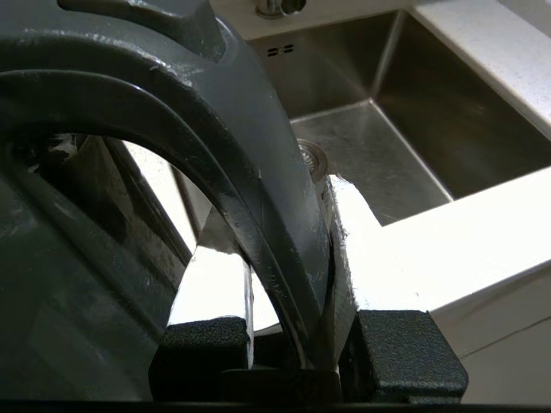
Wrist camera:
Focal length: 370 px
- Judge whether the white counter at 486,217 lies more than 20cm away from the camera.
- yes
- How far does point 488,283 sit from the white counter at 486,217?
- They're about 8.4cm apart.
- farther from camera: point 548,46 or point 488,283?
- That would be point 548,46.
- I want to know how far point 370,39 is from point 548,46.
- Approximately 29.1cm.
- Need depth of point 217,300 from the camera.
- Somewhere near 7.9cm.
